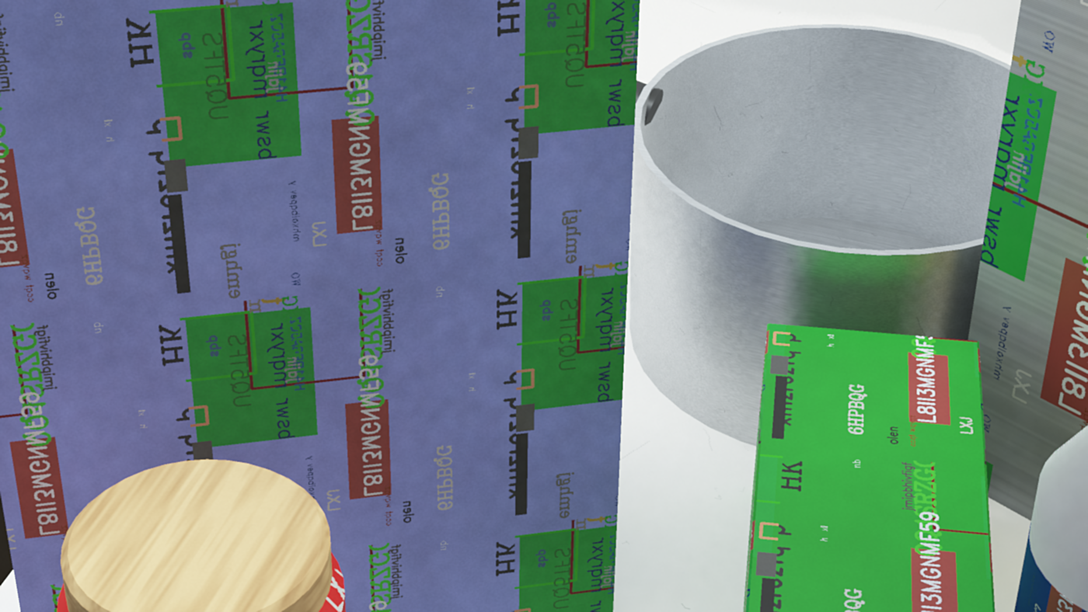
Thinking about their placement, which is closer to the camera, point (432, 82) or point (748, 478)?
point (432, 82)

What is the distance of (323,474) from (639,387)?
7.84 inches

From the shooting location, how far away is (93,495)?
67.4 cm

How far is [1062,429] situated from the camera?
2.503ft

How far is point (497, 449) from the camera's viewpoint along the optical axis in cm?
69.6

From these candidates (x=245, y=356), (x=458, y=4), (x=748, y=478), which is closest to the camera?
(x=458, y=4)

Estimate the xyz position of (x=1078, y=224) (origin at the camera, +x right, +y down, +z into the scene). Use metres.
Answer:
(0.175, -0.027, 0.721)

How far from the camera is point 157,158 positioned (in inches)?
24.06

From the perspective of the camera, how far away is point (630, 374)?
2.826ft

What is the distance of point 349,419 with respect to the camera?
26.66 inches

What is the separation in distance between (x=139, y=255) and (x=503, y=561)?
0.172 meters

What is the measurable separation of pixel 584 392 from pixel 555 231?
63 millimetres

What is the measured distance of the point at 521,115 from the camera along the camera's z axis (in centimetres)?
62.7

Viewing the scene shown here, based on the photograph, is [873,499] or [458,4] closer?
[458,4]

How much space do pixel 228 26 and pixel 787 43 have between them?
360 millimetres

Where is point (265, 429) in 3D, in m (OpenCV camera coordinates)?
(-0.085, 0.038, 0.673)

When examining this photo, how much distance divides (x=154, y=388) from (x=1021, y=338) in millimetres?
300

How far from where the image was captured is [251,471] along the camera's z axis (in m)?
0.585

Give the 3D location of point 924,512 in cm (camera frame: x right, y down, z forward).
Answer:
(11.8, 6.4, 68.1)

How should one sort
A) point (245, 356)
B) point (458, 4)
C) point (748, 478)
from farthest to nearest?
point (748, 478)
point (245, 356)
point (458, 4)

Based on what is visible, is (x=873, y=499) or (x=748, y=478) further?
(x=748, y=478)

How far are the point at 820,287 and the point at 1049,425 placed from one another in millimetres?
93

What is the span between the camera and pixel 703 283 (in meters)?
0.800
